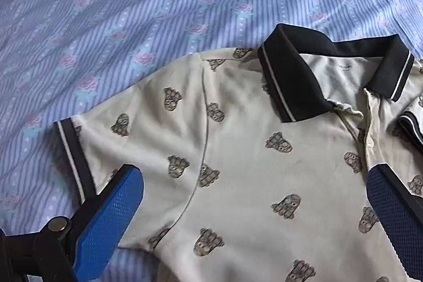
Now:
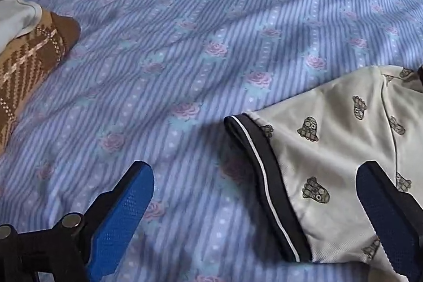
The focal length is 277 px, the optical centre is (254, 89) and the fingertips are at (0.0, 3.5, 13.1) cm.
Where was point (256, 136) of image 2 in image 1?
[70, 137]
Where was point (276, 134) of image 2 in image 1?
[83, 133]
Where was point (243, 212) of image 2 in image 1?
[67, 199]
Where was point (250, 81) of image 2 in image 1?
[80, 87]
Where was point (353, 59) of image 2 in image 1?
[184, 47]
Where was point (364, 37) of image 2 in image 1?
[207, 22]
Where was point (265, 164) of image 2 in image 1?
[75, 160]
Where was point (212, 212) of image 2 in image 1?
[45, 201]
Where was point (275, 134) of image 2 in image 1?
[82, 133]
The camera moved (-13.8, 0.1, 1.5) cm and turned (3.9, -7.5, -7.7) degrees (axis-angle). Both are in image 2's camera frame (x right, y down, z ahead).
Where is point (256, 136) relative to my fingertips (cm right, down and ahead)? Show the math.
In image 1: (70, 137)
Lens distortion: too large to triangulate
Depth by eye ≈ 19.7 cm
Right of the camera = (x − centre x) × depth / focal length = (256 − 254) × 19.7 / 277 = 0.1 cm
Down from the camera = (y − centre y) × depth / focal length = (136 − 89) × 19.7 / 277 = 3.3 cm
From the fingertips = (right, down, depth) − fingertips = (0.1, 3.3, 19.7) − (0.0, 3.5, 13.1) = (0.1, -0.2, 6.6) cm
If I closed now, would that point be between the fingertips? no
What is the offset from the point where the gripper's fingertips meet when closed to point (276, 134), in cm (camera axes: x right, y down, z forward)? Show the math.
In image 1: (83, 133)
Lens distortion: too large to triangulate
Depth by eye ≈ 20.2 cm
Right of the camera = (x − centre x) × depth / focal length = (276 − 254) × 20.2 / 277 = 1.6 cm
Down from the camera = (y − centre y) × depth / focal length = (134 − 89) × 20.2 / 277 = 3.3 cm
From the fingertips = (right, down, depth) − fingertips = (1.6, 3.3, 20.2) − (0.0, 3.5, 13.1) = (1.6, -0.2, 7.1) cm
If I closed now, would that point be between the fingertips? no
